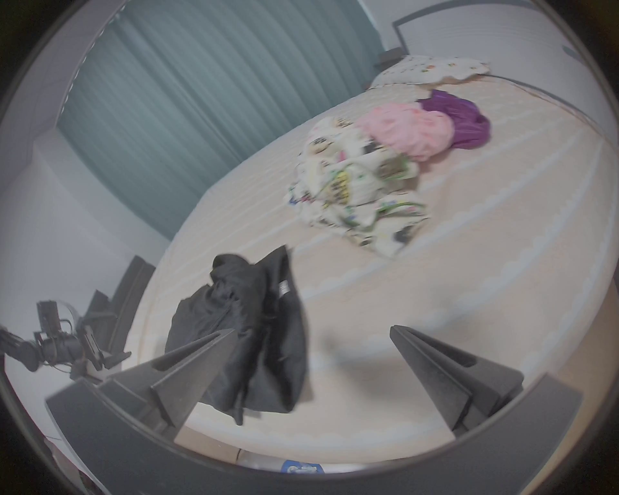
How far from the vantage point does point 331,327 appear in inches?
6.04

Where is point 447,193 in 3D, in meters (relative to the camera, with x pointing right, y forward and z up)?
(0.178, 0.170, 0.070)

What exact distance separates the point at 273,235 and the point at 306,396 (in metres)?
0.248

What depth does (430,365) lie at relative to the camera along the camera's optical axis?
5.1 cm

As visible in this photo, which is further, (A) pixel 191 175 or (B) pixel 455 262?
(A) pixel 191 175

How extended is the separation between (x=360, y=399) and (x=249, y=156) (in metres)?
1.757

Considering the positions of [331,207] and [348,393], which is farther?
[331,207]

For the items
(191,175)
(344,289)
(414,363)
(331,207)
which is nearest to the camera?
(414,363)

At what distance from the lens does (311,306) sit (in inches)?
7.01

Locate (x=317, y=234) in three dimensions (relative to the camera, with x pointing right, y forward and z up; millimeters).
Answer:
(12, 245, 20)

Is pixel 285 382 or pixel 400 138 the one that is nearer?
pixel 285 382

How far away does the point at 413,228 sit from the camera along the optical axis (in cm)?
16.4

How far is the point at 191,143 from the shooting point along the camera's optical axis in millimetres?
1213

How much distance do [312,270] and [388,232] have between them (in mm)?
102

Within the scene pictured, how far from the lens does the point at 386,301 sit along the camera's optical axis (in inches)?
5.61

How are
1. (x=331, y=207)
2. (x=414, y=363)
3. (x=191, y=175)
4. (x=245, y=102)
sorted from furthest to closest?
(x=191, y=175)
(x=245, y=102)
(x=331, y=207)
(x=414, y=363)

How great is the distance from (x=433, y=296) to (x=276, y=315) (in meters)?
0.165

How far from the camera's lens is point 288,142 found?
29.32 inches

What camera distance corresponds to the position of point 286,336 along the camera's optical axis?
16.4 centimetres

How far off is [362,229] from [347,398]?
0.170 metres

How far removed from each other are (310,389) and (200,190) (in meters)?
2.030

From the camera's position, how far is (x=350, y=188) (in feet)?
0.589

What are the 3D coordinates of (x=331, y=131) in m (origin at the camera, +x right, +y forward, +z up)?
(0.040, 0.258, 0.205)
